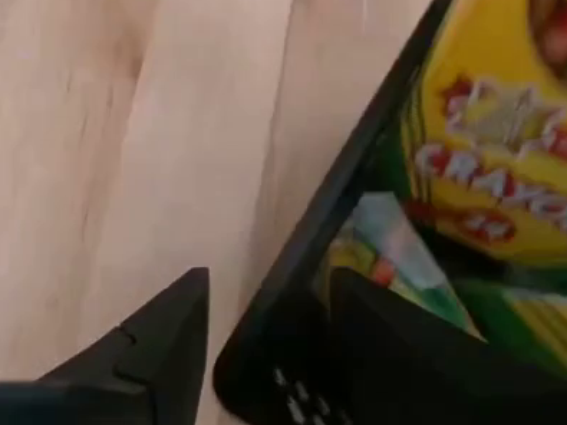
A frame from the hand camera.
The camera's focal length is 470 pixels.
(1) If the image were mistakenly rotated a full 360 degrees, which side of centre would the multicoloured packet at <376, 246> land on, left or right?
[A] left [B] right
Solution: B
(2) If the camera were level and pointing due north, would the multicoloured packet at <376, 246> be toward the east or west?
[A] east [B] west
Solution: A
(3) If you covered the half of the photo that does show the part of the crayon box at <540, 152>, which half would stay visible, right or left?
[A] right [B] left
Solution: B
